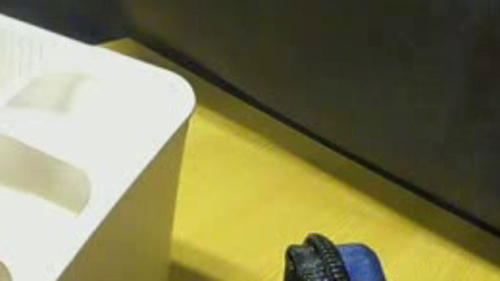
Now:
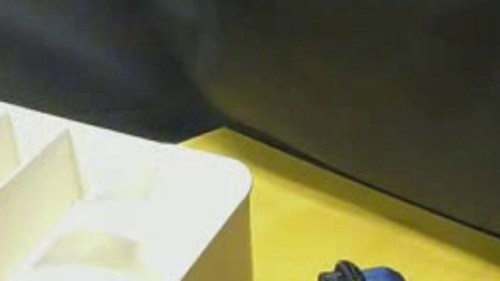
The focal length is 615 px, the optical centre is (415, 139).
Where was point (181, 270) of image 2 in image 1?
[109, 202]
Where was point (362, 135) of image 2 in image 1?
[290, 71]
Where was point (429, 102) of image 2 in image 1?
[375, 45]
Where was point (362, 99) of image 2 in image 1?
[300, 32]
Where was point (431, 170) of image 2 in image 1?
[359, 117]
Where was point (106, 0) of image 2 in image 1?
out of view
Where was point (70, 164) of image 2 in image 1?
out of view
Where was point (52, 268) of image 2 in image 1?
out of view
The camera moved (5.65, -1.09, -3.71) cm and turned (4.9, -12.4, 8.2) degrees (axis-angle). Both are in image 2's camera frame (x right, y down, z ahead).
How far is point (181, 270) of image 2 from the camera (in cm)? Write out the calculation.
Match in image 1: (109, 202)
Lens distortion: too large to triangulate
Estimated depth ≈ 34.4 cm
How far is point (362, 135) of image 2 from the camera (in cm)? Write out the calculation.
Match in image 1: (290, 71)
Lens distortion: too large to triangulate
Estimated depth ≈ 62.7 cm
